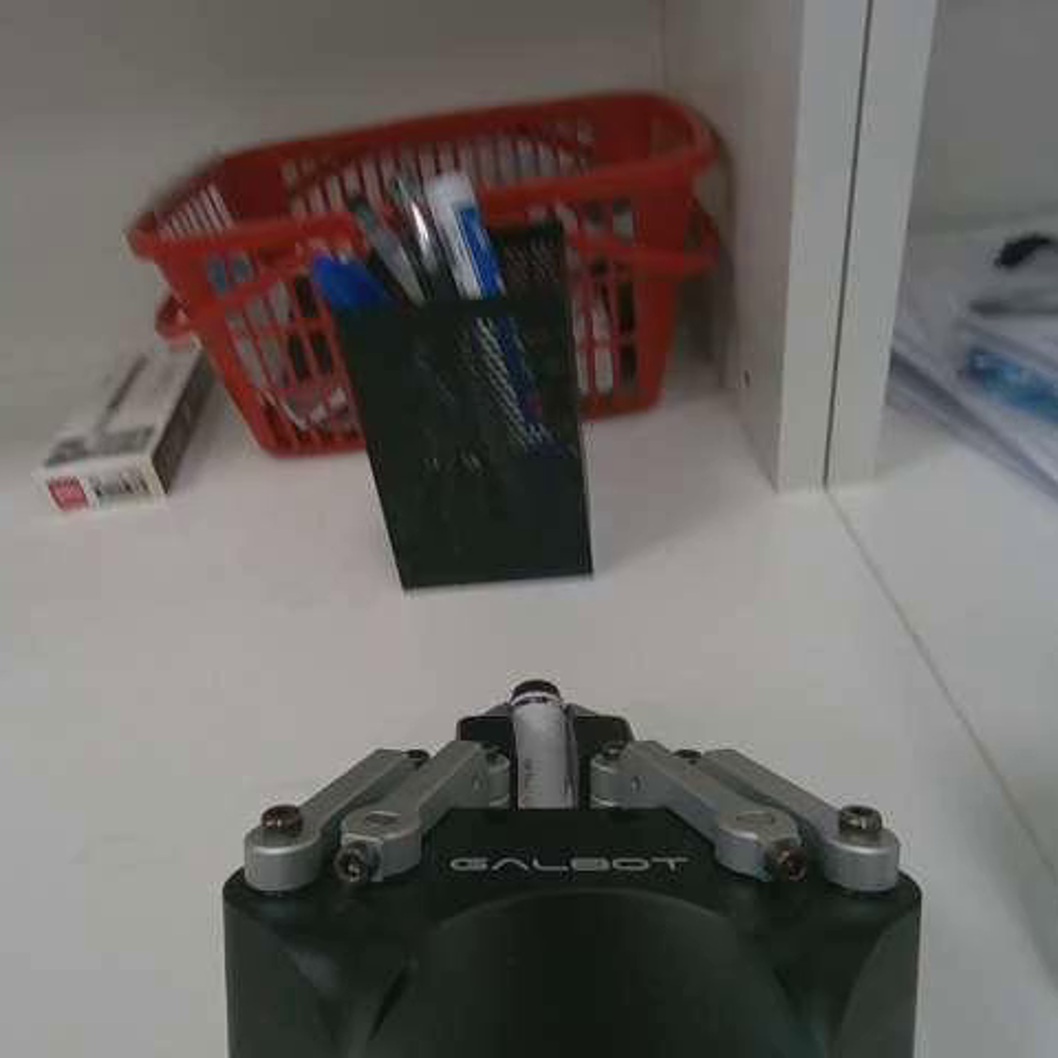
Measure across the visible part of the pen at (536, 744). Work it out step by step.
Physical size ≈ 1.3 cm
Edges: (515, 746), (574, 742)
Size in pixels = sqrt((574 - 515)^2 + (746 - 742)^2) = 59 px
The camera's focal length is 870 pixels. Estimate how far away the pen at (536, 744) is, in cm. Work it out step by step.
Depth = focal length * physical size / size in pixels = 870 * 1.3 / 59 = 19.2 cm
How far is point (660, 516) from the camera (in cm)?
33.6
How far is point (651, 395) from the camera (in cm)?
39.9
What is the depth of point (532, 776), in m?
0.188
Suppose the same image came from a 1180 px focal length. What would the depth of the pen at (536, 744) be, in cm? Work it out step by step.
Depth = focal length * physical size / size in pixels = 1180 * 1.3 / 59 = 26.0 cm
